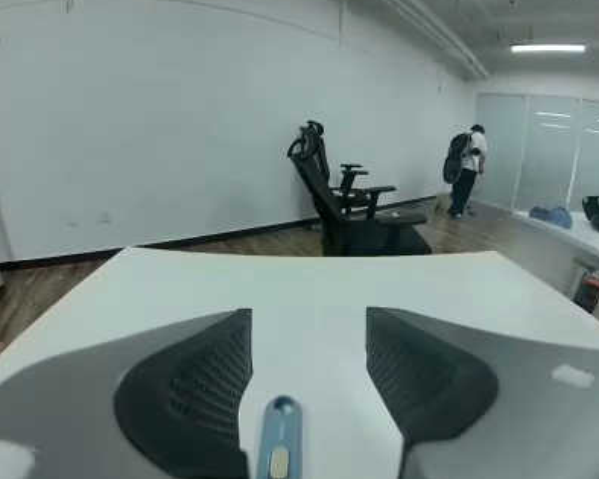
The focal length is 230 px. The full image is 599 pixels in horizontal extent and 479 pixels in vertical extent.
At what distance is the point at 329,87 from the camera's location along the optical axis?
330.72 inches

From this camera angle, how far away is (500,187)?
1289.7 cm

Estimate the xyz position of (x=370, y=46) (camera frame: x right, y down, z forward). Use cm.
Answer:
(325.3, -904.2, 842.0)

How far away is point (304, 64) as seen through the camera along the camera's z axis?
24.781 ft

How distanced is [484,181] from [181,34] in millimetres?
19713

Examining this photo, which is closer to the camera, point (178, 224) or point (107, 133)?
point (107, 133)

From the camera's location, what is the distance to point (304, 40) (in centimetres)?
710.7

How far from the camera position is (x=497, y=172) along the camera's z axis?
42.258 ft

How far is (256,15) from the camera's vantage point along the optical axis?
5.969 m

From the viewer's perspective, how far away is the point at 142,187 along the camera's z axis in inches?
263.33

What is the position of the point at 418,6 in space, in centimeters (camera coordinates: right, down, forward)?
(525.3, -1029.4, 656.1)

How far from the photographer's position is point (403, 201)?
526.75 inches

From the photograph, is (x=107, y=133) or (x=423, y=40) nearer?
(x=107, y=133)

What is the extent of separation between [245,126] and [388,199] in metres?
8.929

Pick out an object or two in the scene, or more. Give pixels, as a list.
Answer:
- distance (467, 166)
- blue utility knife (278, 467)
- white table (318, 283)

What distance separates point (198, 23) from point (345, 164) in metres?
7.890

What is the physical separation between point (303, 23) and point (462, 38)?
1130.7 cm

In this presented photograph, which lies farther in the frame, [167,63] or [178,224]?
[178,224]
